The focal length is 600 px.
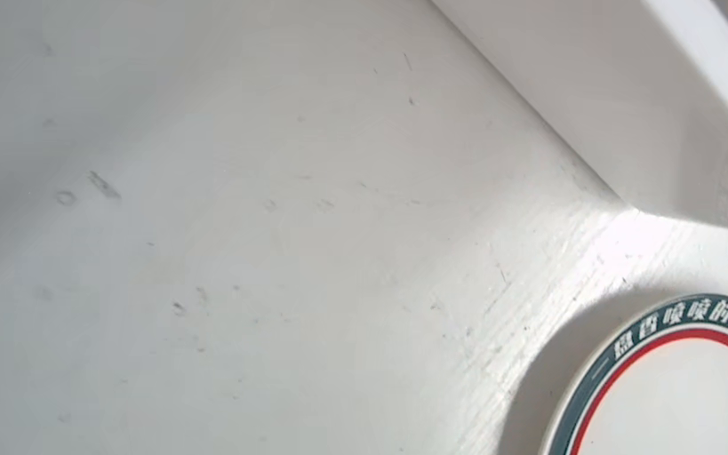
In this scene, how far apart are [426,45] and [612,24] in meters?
0.13

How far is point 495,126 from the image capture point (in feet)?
0.85

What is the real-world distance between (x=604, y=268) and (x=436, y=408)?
9.8cm

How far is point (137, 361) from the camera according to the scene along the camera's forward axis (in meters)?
0.24

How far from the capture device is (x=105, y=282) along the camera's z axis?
236 millimetres

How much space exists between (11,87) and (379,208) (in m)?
0.12

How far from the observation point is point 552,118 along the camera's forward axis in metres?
0.24

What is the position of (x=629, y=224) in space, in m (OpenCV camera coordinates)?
(0.128, -0.001, 0.272)

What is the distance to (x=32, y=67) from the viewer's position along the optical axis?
0.754 ft

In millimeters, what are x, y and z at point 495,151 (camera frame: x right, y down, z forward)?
(58, -31, 259)

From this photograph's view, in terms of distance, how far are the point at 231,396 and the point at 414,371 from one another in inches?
2.61

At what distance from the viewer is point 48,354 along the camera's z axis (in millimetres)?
235

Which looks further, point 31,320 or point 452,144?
point 452,144

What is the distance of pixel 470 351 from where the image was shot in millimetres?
260

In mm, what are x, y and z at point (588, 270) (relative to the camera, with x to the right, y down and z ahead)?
(105, 20, 270)

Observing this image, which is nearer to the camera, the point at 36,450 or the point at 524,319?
the point at 36,450

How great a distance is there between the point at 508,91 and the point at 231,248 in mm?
125

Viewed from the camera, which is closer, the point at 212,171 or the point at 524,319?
the point at 212,171

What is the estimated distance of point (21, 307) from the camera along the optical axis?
0.23 meters

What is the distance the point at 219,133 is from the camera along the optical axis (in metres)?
0.24

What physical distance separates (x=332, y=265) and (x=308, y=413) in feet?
0.17
